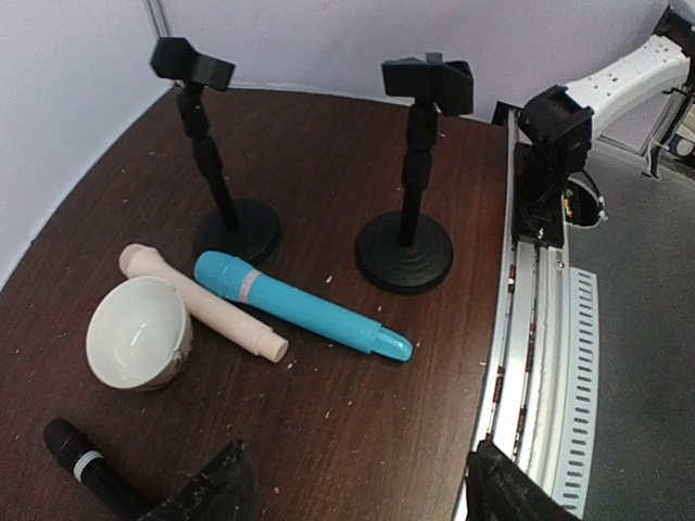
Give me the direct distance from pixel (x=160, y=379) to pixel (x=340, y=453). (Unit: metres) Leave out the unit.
0.174
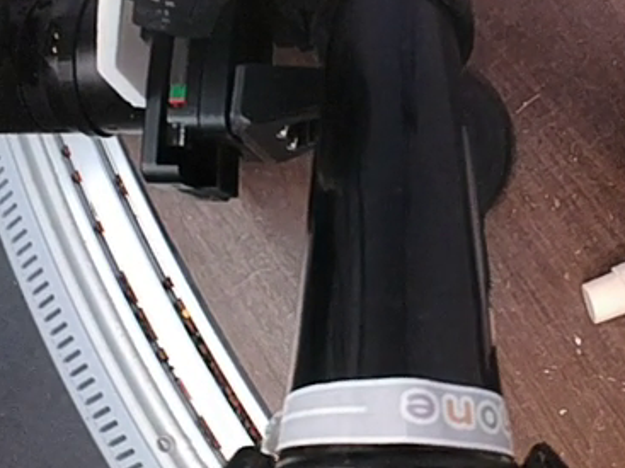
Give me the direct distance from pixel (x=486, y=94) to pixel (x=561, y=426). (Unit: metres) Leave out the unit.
0.210
